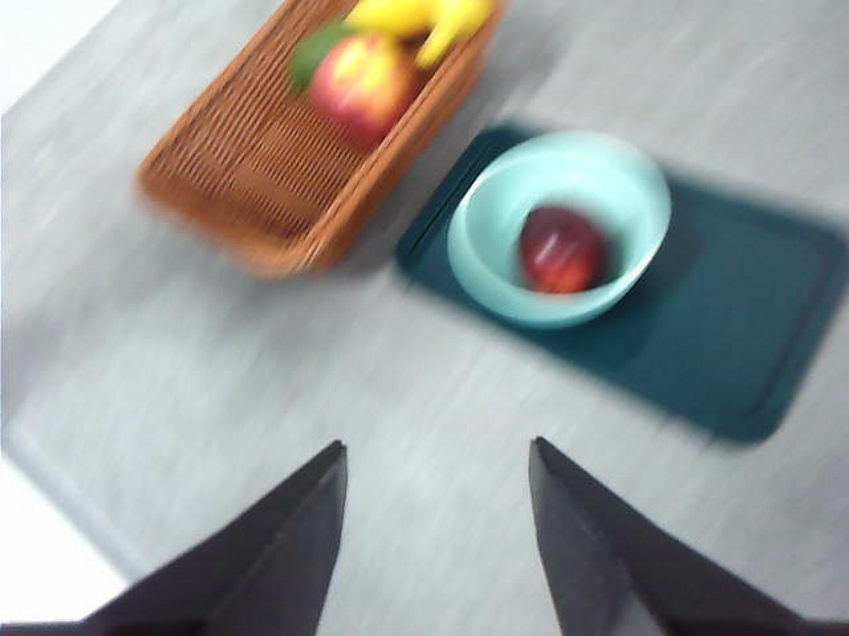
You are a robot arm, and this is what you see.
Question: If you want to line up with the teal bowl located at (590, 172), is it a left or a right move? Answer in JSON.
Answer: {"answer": "right"}

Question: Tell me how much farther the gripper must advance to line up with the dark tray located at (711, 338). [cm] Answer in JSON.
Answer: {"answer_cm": 22.1}

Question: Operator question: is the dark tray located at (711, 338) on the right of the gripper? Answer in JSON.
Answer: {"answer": true}

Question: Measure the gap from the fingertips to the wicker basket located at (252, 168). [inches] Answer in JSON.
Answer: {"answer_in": 17.4}

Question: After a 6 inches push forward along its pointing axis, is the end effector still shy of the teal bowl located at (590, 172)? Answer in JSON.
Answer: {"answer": true}

